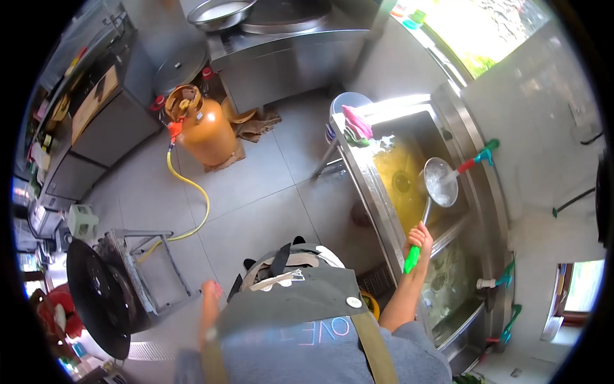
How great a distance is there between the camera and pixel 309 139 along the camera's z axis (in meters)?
1.383

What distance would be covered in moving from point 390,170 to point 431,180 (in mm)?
226

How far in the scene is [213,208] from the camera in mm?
1107

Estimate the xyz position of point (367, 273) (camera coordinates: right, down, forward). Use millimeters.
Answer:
(395, 547, 1309)

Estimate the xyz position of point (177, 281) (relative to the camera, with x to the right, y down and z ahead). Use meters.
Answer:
(-0.865, 0.538, 0.957)

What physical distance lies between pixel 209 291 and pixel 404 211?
32.00 inches

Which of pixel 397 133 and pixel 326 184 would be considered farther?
pixel 326 184

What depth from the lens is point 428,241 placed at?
40.2cm

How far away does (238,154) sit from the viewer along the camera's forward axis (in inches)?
50.14

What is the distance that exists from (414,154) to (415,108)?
0.220 metres

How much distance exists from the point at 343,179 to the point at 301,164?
32.3 cm

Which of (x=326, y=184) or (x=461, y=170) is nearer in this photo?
(x=461, y=170)

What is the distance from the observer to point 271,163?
4.232 feet

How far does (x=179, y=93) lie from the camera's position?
68.2 cm

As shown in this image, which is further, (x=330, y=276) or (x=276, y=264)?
(x=276, y=264)

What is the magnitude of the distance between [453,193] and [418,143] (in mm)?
293

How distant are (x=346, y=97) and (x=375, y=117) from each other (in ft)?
1.921

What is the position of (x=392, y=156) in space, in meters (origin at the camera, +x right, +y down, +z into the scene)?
(0.360, -0.188, 0.816)

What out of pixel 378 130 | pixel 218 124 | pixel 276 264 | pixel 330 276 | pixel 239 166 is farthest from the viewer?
pixel 239 166

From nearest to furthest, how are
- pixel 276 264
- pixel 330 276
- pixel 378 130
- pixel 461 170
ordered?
pixel 330 276, pixel 276 264, pixel 461 170, pixel 378 130

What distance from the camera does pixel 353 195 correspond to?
136.1cm

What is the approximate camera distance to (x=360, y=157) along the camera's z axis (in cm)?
62.3

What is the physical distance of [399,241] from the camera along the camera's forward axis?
600 millimetres
